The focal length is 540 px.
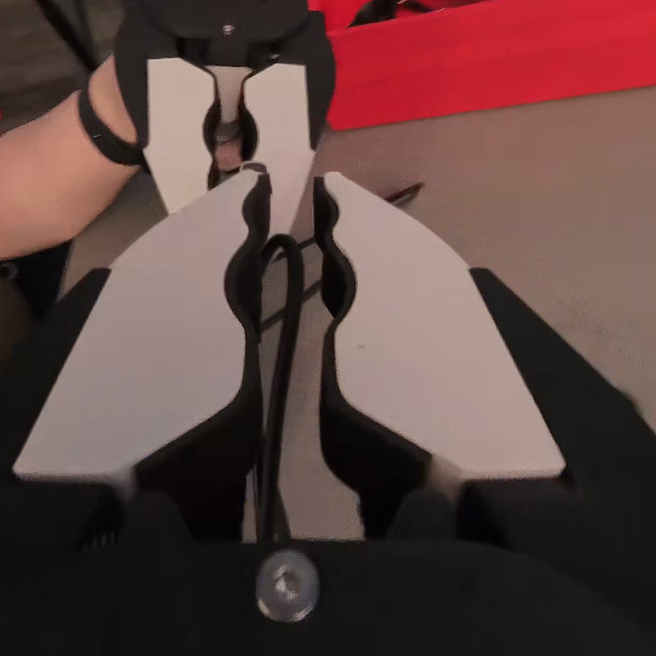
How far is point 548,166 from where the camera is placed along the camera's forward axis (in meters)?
0.349

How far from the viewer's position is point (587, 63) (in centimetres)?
32.7

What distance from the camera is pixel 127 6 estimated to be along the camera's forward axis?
0.198m

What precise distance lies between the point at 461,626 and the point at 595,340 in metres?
0.285

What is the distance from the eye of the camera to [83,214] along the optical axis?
400 mm

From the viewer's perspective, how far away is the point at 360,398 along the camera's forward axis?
0.253ft

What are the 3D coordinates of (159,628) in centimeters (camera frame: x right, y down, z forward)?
(-1.5, 2.5, 5.4)

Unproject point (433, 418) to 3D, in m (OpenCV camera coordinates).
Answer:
(0.014, 0.010, 0.076)

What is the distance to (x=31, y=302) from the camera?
0.555 metres

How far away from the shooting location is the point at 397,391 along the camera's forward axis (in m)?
0.078

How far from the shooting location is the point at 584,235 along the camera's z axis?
1.075 feet

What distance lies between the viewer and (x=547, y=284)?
1.060ft

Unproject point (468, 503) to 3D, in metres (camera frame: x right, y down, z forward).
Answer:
(0.016, 0.019, 0.070)
